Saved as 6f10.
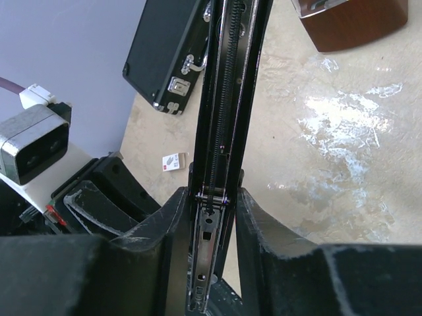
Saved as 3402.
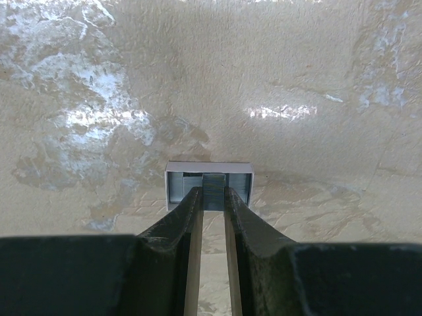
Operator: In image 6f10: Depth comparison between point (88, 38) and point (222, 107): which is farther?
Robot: Point (88, 38).
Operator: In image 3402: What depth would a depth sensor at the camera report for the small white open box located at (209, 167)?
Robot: 0.160 metres.
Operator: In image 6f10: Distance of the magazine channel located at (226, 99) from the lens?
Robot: 0.117 metres.
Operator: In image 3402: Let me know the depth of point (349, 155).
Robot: 0.169 metres.
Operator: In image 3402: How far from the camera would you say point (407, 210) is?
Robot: 0.193 metres.
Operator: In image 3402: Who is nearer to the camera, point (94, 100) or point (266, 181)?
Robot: Point (94, 100).
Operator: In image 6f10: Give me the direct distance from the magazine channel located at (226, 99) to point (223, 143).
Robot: 0.021 metres.
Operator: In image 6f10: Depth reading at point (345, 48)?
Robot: 0.298 metres.
